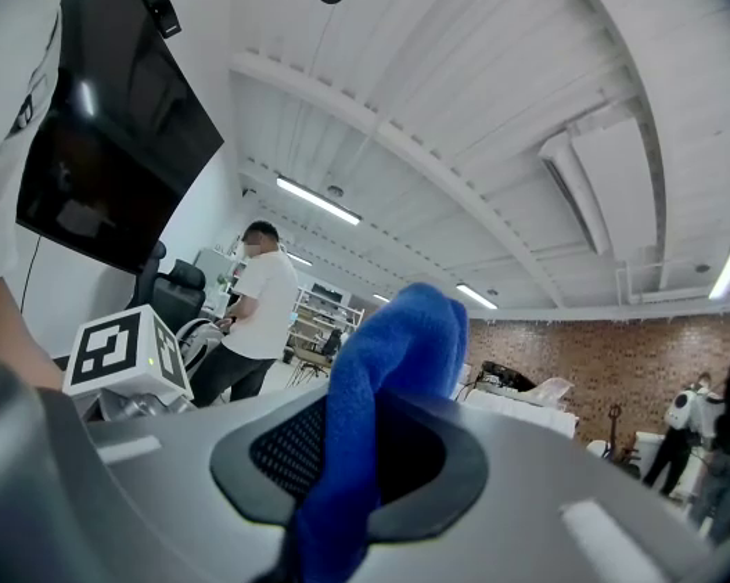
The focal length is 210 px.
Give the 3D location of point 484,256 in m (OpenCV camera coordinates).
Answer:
(1.927, -0.543, 3.106)

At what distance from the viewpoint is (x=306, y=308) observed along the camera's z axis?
455.2cm

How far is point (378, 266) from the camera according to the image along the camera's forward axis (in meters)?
4.911

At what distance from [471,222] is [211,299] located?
345.2 centimetres

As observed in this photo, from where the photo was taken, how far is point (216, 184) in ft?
7.404

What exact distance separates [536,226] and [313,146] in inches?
112.42

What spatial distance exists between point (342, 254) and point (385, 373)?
15.577 ft

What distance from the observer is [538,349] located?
3.306 metres

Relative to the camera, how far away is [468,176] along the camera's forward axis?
1861mm

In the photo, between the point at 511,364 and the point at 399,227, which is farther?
the point at 511,364

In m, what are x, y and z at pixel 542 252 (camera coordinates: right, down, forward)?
(2.511, -0.517, 2.434)

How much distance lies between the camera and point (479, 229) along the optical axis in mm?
2558

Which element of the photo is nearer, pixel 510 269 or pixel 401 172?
pixel 401 172

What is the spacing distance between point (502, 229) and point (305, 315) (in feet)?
13.217

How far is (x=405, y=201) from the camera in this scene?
258.4cm

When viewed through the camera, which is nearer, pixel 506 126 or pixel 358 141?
pixel 506 126

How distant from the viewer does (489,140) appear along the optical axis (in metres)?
1.394
